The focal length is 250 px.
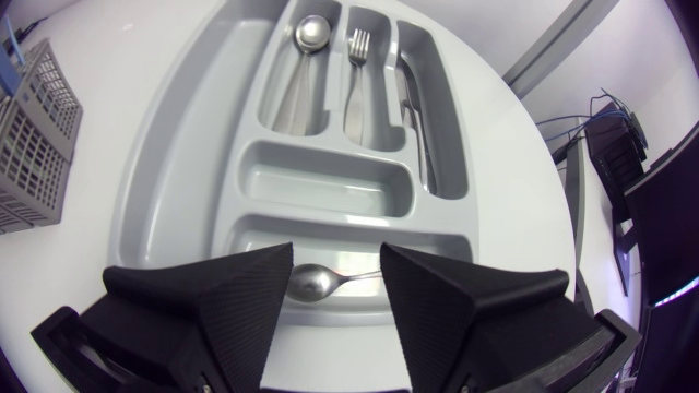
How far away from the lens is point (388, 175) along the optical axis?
19.7cm

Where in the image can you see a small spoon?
(315, 283)

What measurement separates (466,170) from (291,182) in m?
0.15

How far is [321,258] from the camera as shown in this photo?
17.7 centimetres

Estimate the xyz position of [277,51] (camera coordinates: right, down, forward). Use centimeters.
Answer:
(-5.6, -12.1, 20.0)

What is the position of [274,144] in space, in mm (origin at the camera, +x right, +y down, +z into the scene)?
(-45, -27, 168)

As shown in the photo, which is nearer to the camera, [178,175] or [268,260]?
[268,260]

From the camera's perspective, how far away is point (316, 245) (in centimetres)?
18.0

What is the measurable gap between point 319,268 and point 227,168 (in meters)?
0.10

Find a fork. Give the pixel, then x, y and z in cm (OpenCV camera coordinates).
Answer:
(357, 47), at (2.4, -18.2, 29.4)

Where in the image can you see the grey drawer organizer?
(187,164)

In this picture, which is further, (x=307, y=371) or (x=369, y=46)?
(x=369, y=46)

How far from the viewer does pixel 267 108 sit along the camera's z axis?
0.22 meters

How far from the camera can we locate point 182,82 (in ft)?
0.59

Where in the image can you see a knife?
(410,109)

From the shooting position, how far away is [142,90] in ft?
0.65

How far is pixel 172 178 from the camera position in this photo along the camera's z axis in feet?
0.57

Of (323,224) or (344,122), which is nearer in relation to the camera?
(323,224)

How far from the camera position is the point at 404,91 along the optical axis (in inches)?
11.29

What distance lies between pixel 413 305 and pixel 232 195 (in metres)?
0.12

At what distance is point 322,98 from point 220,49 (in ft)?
0.49
